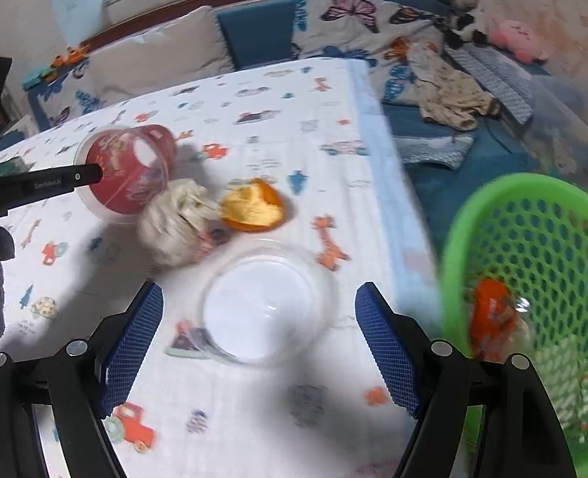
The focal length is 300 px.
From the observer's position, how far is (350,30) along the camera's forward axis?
886 mm

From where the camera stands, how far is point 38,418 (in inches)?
5.71

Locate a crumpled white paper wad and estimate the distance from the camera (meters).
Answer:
(175,222), 0.215 meters

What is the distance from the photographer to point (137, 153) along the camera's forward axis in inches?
9.06

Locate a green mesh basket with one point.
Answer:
(552, 243)

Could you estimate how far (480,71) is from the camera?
2.575 feet

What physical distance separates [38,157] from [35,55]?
4.492ft

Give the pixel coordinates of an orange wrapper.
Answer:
(493,321)

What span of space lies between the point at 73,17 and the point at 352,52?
156.0 centimetres

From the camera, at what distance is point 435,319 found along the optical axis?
6.91 inches

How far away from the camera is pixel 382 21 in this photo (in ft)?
2.827

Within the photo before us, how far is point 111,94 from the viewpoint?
994mm

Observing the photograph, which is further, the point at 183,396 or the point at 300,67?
the point at 300,67

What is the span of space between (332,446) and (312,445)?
0.011m

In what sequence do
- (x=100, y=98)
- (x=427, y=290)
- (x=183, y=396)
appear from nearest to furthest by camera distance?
(x=183, y=396)
(x=427, y=290)
(x=100, y=98)

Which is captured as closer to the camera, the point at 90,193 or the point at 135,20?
the point at 90,193

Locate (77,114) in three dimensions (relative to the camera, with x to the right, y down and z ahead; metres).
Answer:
(-0.990, -0.555, 1.049)

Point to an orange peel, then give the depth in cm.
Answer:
(253, 206), 23.9 cm

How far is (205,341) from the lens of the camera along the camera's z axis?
19.0 cm

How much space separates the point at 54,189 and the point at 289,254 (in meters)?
0.171

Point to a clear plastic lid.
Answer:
[266, 307]

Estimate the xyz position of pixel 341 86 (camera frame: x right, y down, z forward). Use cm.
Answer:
(7.3, -21.2, 39.0)
